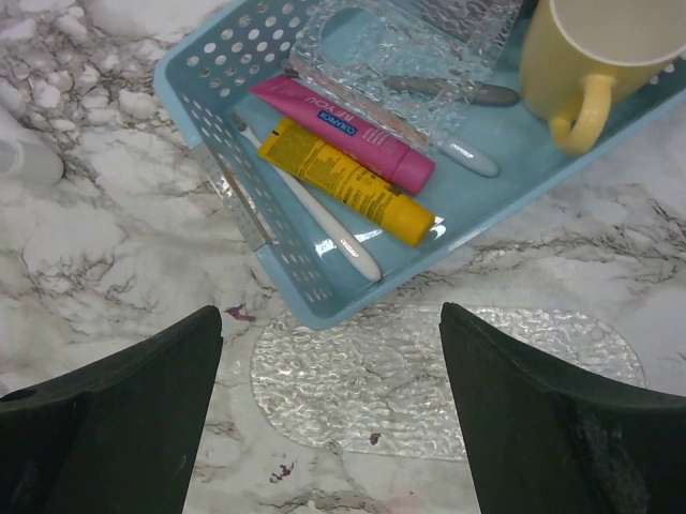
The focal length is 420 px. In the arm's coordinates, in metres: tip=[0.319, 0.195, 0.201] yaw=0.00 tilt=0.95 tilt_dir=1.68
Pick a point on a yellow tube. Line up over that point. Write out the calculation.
Yellow tube: pixel (292, 149)
Going straight down, the gripper lands at: (364, 305)
Gap right in the image ~ -0.063 m
Gap up in the image ~ 0.121 m
Image right, in the arm's axes = (cos(yaw), sin(yaw)) = (cos(0.00), sin(0.00)) = (1.000, 0.000)
Image up, in the arm's axes = (-sin(yaw), cos(yaw)) = (0.000, 1.000)
Move = gap right * image right + gap up * image up = -0.063 * (1.000, 0.000) + 0.121 * (0.000, 1.000) = (-0.063, 0.121) m
Target = tip + move = (0.319, 0.195) + (-0.063, 0.121) = (0.256, 0.316) m
Length of the move = sqrt((-0.063)**2 + 0.121**2) = 0.136 m
Lined up already (within 0.02 m)? 0.136 >= 0.02, so no
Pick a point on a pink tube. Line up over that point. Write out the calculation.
Pink tube: pixel (370, 145)
Going straight down, the gripper lands at: (364, 305)
Gap right in the image ~ 0.001 m
Gap up in the image ~ 0.113 m
Image right, in the arm's axes = (cos(yaw), sin(yaw)) = (cos(0.00), sin(0.00)) = (1.000, 0.000)
Image up, in the arm's axes = (-sin(yaw), cos(yaw)) = (0.000, 1.000)
Move = gap right * image right + gap up * image up = 0.001 * (1.000, 0.000) + 0.113 * (0.000, 1.000) = (0.001, 0.113) m
Target = tip + move = (0.319, 0.195) + (0.001, 0.113) = (0.320, 0.308) m
Length of the move = sqrt(0.001**2 + 0.113**2) = 0.113 m
Lined up already (within 0.02 m)? 0.113 >= 0.02, so no
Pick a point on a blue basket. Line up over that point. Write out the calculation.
Blue basket: pixel (237, 50)
Going straight down, the gripper lands at: (364, 305)
Gap right in the image ~ -0.091 m
Gap up in the image ~ 0.181 m
Image right, in the arm's axes = (cos(yaw), sin(yaw)) = (cos(0.00), sin(0.00)) = (1.000, 0.000)
Image up, in the arm's axes = (-sin(yaw), cos(yaw)) = (0.000, 1.000)
Move = gap right * image right + gap up * image up = -0.091 * (1.000, 0.000) + 0.181 * (0.000, 1.000) = (-0.091, 0.181) m
Target = tip + move = (0.319, 0.195) + (-0.091, 0.181) = (0.228, 0.376) m
Length of the move = sqrt((-0.091)**2 + 0.181**2) = 0.203 m
Lined up already (within 0.02 m)? 0.203 >= 0.02, so no
